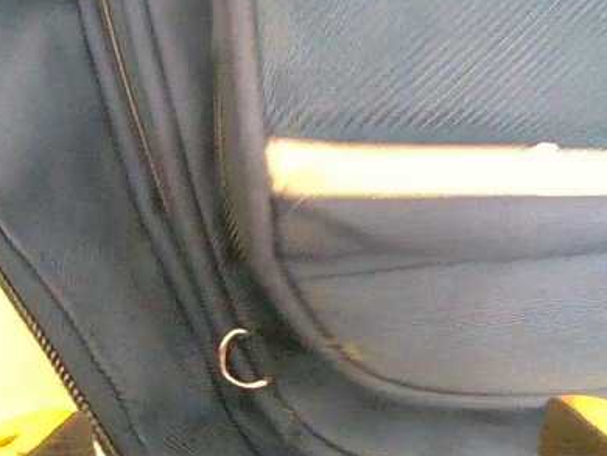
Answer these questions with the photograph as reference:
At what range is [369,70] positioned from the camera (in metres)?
0.126

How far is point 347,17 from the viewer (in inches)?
4.93

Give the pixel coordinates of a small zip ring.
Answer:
(243, 360)

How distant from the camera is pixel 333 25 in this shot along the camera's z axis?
0.411 feet

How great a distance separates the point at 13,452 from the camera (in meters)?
0.076

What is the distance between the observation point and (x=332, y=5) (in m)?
0.125
